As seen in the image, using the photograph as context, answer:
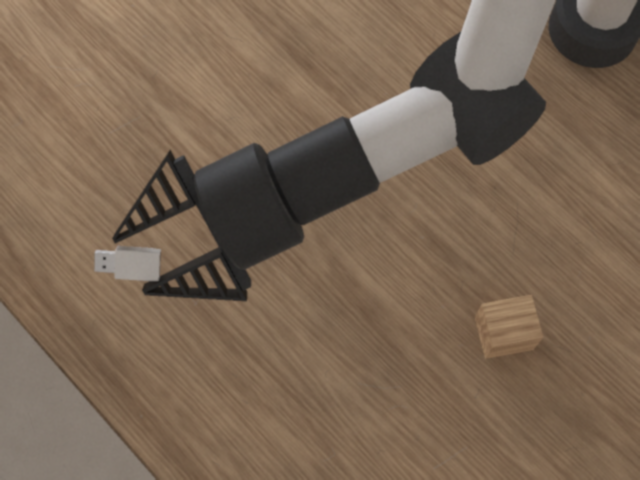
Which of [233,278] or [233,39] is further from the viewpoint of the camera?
[233,39]

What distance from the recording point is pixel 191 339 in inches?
27.64

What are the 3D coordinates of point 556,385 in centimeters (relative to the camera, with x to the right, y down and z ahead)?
(16.1, 9.9, 69.3)

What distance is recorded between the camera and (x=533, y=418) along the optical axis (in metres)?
0.685

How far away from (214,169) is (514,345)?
0.243m

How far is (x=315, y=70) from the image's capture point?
77.8 centimetres

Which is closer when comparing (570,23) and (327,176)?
(327,176)

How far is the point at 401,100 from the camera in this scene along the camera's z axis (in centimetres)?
56.6

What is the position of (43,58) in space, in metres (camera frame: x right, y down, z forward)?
(-0.211, -0.139, 0.779)

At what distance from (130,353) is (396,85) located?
281 mm

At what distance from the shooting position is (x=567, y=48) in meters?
0.769

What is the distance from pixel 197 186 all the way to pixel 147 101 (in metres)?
0.223

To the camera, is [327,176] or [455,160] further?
[455,160]

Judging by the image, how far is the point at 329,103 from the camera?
0.768 meters

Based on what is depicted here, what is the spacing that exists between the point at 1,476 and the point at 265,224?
954 mm

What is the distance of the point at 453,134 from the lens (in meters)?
0.562

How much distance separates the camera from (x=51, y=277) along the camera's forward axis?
717 millimetres

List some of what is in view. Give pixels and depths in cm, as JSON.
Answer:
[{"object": "USB stick", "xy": [130, 263], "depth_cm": 59.1}]
